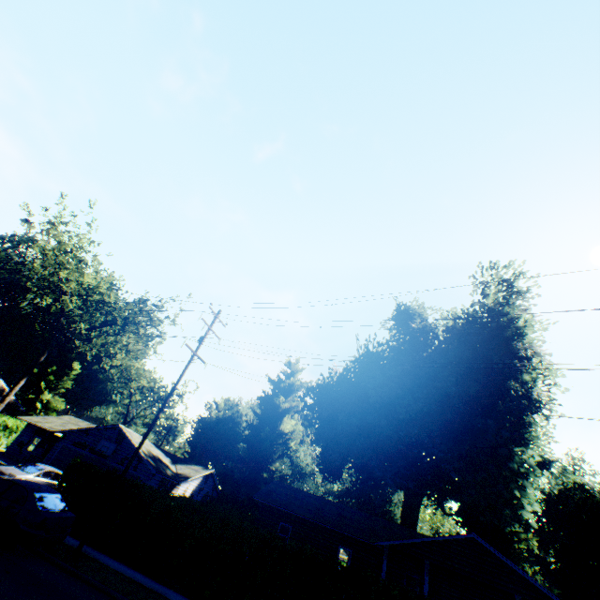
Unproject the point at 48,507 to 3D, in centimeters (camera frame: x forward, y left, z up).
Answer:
(1089, 914, -754)

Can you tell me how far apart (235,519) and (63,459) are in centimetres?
2166

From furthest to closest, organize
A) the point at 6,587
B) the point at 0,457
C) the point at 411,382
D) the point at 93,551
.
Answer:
1. the point at 0,457
2. the point at 411,382
3. the point at 93,551
4. the point at 6,587

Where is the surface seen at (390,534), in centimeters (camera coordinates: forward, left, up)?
(2511, -757, -1966)

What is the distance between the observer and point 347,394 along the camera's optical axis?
1344 inches

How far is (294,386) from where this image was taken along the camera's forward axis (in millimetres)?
45469

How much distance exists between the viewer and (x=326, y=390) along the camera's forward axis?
34.7 metres

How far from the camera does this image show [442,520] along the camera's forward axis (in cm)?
7300

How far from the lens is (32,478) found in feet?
58.9

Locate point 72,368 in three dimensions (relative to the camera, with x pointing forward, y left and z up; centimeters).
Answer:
(6072, 4601, -1395)

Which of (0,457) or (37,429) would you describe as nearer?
(0,457)

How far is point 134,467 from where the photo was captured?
24734 millimetres

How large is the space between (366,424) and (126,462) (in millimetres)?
22171

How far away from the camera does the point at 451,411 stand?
80.9 feet

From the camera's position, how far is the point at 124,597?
9.58m

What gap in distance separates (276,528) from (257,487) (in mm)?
14035

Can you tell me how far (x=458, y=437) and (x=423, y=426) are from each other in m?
5.62

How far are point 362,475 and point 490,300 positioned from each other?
2256 centimetres

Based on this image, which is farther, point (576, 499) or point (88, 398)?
point (88, 398)

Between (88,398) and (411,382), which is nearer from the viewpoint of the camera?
(411,382)

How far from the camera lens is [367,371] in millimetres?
27422

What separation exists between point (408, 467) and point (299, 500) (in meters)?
10.6

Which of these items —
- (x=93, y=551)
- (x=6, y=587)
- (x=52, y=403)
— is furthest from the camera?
(x=52, y=403)
